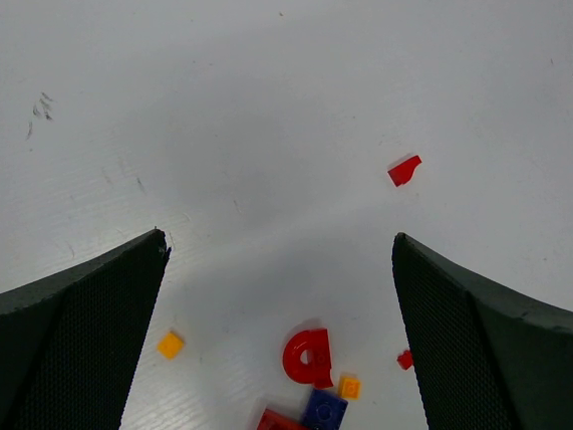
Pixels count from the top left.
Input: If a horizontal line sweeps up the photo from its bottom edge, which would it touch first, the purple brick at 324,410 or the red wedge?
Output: the purple brick
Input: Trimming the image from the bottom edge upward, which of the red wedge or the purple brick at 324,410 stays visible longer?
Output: the red wedge
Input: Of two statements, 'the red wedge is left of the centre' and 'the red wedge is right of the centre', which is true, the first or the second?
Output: the second
